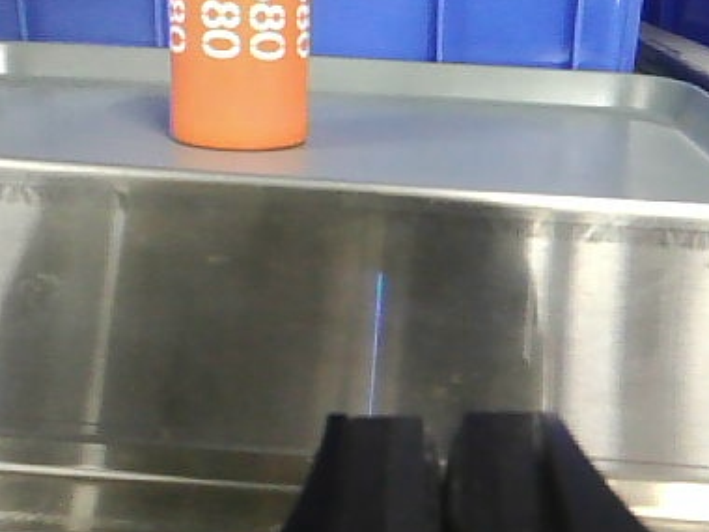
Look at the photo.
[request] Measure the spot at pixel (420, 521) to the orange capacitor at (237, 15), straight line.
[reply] 234 mm
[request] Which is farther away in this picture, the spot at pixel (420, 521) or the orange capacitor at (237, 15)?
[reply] the orange capacitor at (237, 15)
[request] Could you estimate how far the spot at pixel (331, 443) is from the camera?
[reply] 107 mm
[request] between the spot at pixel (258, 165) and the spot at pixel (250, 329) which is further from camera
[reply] the spot at pixel (258, 165)
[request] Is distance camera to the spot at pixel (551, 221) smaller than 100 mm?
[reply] no
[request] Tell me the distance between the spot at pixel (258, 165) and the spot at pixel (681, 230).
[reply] 150 mm
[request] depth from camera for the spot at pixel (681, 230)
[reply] 190 mm
